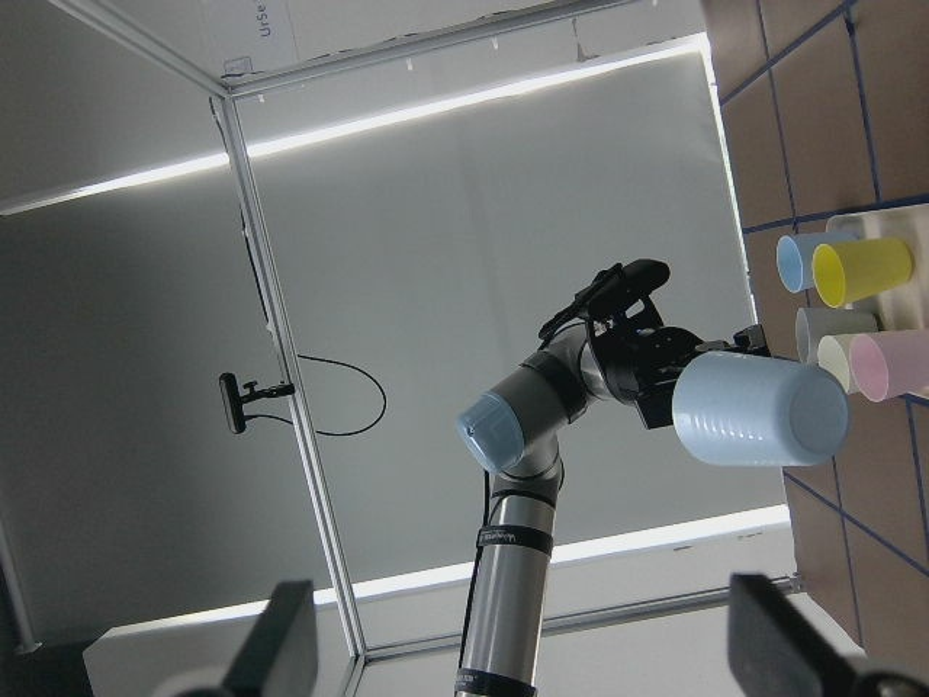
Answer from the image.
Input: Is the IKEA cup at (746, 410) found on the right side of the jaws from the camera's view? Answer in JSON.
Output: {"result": true}
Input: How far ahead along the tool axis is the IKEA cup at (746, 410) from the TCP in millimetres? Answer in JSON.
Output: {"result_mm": 233}
